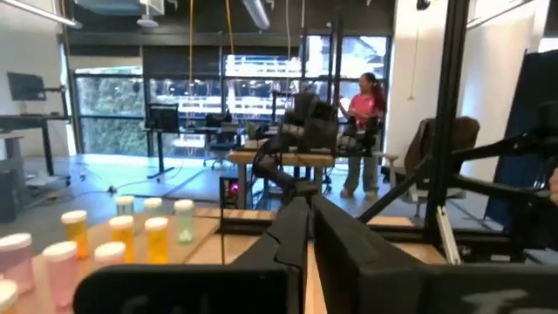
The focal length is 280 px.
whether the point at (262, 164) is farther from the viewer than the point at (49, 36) no
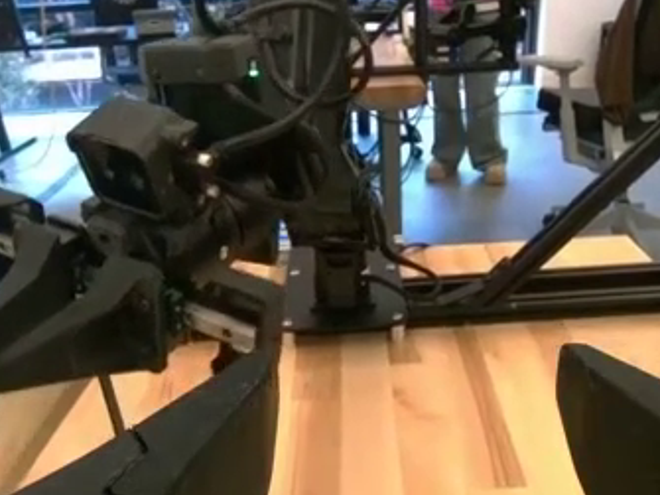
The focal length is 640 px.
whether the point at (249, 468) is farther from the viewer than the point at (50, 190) no
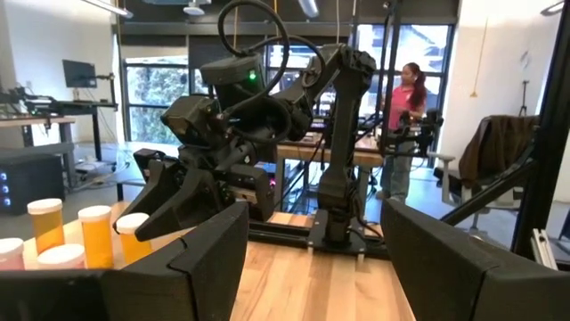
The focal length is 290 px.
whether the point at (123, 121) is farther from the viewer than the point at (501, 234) yes
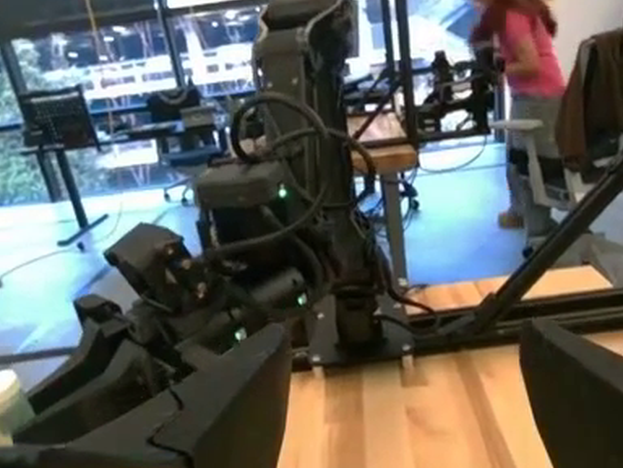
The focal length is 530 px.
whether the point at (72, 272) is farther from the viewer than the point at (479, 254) yes
